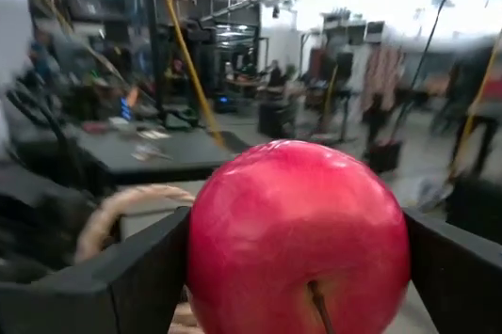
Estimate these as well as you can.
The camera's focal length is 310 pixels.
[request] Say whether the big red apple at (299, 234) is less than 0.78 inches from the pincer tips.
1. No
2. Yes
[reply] 1
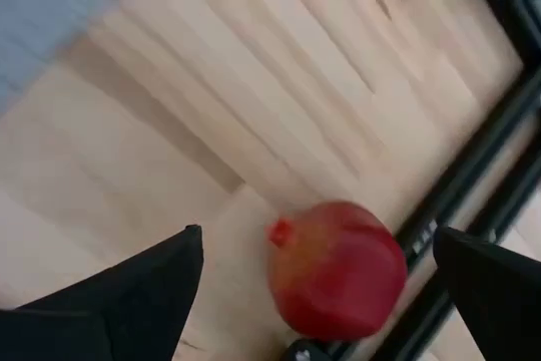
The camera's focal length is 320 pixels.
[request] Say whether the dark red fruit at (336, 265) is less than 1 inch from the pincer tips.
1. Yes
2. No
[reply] 2
